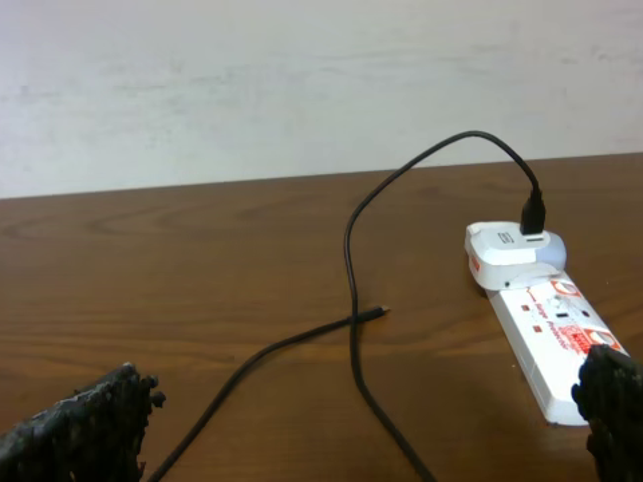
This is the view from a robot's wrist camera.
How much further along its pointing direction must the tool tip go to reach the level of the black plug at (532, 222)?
0.241 m
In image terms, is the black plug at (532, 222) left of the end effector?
No
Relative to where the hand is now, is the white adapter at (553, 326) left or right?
Right
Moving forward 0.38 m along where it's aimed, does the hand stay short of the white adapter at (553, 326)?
No
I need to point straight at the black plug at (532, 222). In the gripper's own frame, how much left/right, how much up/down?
Right by 0.142 m / down by 0.057 m
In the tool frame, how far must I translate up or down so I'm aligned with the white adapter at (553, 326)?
Down by 0.104 m
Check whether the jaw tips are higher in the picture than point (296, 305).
No
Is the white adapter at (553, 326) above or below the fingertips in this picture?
Above
